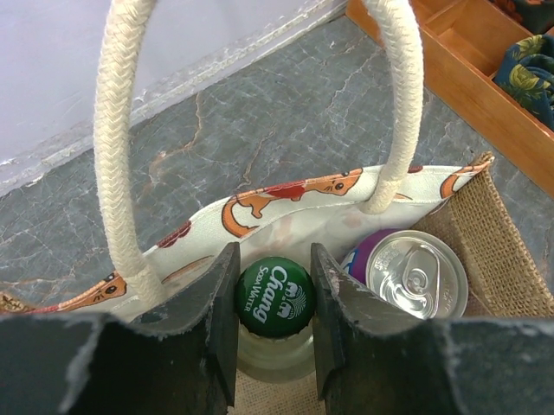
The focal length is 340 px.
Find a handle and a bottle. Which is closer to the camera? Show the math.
Handle: at (393, 15), depth ≈ 8.7 cm
Bottle: at (273, 290), depth ≈ 11.1 cm
Comparison: 8.7 < 11.1
Answer: handle
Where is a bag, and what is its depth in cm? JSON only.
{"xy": [453, 203], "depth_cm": 17.4}
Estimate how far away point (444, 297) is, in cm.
16.8
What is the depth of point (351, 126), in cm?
33.8
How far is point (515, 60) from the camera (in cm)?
30.5
